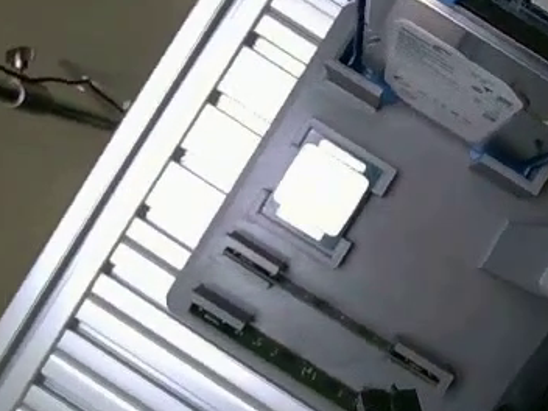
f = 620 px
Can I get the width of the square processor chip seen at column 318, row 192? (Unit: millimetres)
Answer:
~43 mm
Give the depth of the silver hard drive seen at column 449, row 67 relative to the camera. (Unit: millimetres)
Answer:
~243 mm
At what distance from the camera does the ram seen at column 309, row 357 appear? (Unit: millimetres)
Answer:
~350 mm
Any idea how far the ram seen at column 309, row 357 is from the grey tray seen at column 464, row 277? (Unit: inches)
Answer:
~3.9 in
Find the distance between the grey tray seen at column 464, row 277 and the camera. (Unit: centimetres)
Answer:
~34.6 cm
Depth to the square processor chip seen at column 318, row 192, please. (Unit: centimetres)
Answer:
~33.3 cm
